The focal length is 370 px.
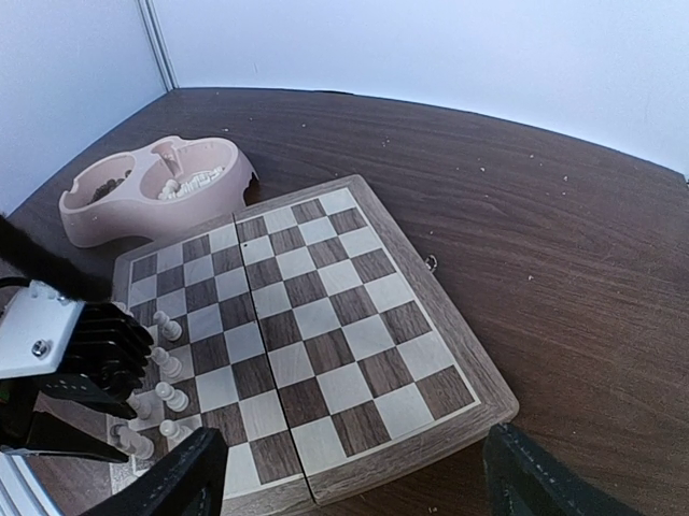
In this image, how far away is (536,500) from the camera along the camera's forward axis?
65mm

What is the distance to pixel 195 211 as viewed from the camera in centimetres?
36.5

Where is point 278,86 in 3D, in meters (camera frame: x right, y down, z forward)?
(-0.154, -0.362, 0.717)

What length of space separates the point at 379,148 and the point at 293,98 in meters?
0.262

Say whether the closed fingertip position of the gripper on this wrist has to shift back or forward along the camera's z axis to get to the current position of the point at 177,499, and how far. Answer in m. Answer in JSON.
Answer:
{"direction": "back", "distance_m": 0.028}

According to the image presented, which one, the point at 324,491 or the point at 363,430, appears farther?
the point at 363,430

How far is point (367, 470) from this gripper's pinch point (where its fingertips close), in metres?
0.125

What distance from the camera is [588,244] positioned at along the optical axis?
0.327 metres

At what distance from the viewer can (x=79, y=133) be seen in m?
0.652

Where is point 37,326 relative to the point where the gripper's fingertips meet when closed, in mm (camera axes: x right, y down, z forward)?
(-120, -28, 9)

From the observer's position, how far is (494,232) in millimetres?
352

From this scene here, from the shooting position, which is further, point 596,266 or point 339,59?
point 339,59

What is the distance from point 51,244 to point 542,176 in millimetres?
691

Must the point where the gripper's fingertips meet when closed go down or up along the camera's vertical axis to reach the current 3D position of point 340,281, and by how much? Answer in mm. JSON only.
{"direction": "up", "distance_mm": 33}

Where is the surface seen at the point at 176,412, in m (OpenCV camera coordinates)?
(-0.125, 0.113, 0.225)

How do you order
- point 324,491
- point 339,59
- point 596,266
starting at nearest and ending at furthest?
point 324,491
point 596,266
point 339,59

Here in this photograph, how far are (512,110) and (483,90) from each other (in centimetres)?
5.8

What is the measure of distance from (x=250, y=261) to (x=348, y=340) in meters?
0.120

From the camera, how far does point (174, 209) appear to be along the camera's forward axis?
358 millimetres

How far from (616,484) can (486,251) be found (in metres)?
0.239

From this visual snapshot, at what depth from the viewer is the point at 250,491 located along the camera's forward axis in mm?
187

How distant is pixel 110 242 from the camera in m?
0.400

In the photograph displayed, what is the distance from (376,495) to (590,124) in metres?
0.585

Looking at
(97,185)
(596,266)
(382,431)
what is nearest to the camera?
(382,431)

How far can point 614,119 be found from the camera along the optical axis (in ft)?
1.458

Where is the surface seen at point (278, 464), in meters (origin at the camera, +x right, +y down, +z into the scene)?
(-0.044, 0.130, 0.198)

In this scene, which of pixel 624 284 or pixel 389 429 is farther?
pixel 624 284
